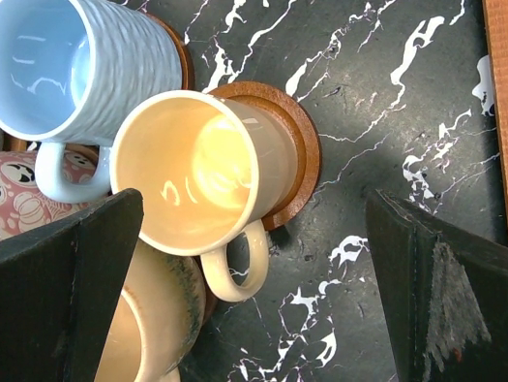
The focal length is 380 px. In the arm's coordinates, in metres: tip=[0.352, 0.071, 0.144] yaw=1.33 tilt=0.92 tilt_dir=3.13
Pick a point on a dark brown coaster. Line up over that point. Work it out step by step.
Dark brown coaster: at (263, 96)
Spot straight below the gripper: (305, 178)
Error right in the picture ≈ -0.029 m
Error up in the picture ≈ 0.057 m
Picture right, in the arm's axes = (cos(yaw), sin(yaw)) = (cos(1.33), sin(1.33)) = (0.238, 0.971)
Picture up, in the arm's axes = (-sin(yaw), cos(yaw)) = (-0.971, 0.238)
Move = error right * picture right + error up * picture up = -0.029 * (0.238, 0.971) + 0.057 * (-0.971, 0.238) = (-0.062, -0.015) m
New position = tip + move = (0.352, 0.071) + (-0.062, -0.015) = (0.290, 0.056) m
Length of the move = sqrt((-0.062)^2 + (-0.015)^2) = 0.064 m
Already lined up (within 0.02 m)? 0.064 >= 0.02, so no
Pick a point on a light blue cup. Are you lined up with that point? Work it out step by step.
Light blue cup: at (67, 59)
Spot straight below the gripper: (305, 178)
Error right in the picture ≈ -0.166 m
Error up in the picture ≈ 0.083 m
Picture right, in the arm's axes = (cos(yaw), sin(yaw)) = (cos(1.33), sin(1.33)) = (0.238, 0.971)
Picture up, in the arm's axes = (-sin(yaw), cos(yaw)) = (-0.971, 0.238)
Move = error right * picture right + error up * picture up = -0.166 * (0.238, 0.971) + 0.083 * (-0.971, 0.238) = (-0.120, -0.141) m
New position = tip + move = (0.352, 0.071) + (-0.120, -0.141) = (0.232, -0.070) m
Length of the move = sqrt((-0.120)^2 + (-0.141)^2) = 0.185 m
Lined up (within 0.02 m)? 0.185 >= 0.02, so no
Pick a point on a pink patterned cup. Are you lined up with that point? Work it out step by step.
Pink patterned cup: at (5, 205)
Spot straight below the gripper: (305, 178)
Error right in the picture ≈ -0.156 m
Error up in the picture ≈ -0.014 m
Picture right, in the arm's axes = (cos(yaw), sin(yaw)) = (cos(1.33), sin(1.33)) = (0.238, 0.971)
Picture up, in the arm's axes = (-sin(yaw), cos(yaw)) = (-0.971, 0.238)
Move = error right * picture right + error up * picture up = -0.156 * (0.238, 0.971) + (-0.014) * (-0.971, 0.238) = (-0.024, -0.155) m
New position = tip + move = (0.352, 0.071) + (-0.024, -0.155) = (0.328, -0.084) m
Length of the move = sqrt((-0.024)^2 + (-0.155)^2) = 0.157 m
Lined up (within 0.02 m)? 0.157 >= 0.02, so no
